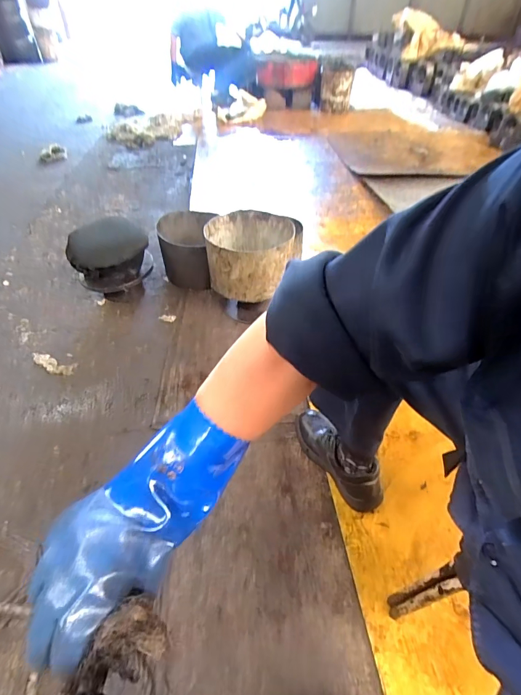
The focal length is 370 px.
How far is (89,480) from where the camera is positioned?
2.783ft

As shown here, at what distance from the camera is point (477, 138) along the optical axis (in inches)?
89.26

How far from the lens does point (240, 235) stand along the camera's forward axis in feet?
4.101

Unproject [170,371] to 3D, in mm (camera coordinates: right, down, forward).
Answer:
(-261, 69, 1090)

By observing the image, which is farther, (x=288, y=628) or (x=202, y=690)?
(x=288, y=628)

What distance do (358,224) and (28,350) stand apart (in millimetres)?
1329

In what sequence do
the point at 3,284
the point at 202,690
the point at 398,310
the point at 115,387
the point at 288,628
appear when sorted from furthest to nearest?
1. the point at 3,284
2. the point at 115,387
3. the point at 288,628
4. the point at 202,690
5. the point at 398,310

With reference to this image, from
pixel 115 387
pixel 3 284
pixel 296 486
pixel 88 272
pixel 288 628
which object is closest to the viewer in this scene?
pixel 288 628

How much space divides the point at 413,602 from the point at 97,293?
1.261 m

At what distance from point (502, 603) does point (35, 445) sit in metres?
0.983

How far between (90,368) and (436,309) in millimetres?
1093

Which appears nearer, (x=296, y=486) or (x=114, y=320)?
(x=296, y=486)

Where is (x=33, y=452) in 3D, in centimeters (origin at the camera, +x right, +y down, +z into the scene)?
(-55.7, 25.8, 91.9)

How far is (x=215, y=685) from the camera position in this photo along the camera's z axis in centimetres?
60.5

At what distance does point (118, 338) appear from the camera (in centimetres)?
120.7

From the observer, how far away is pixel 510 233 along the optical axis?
18.6 centimetres

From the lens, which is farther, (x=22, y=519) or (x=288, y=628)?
(x=22, y=519)

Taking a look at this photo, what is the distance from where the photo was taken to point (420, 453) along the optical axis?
89.5 centimetres

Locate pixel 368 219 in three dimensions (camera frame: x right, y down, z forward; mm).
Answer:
(466, -551, 1615)

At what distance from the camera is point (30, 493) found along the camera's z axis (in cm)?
84.1

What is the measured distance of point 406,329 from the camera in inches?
8.90

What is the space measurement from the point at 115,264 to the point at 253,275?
45.3 centimetres

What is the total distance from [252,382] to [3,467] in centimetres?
88.5
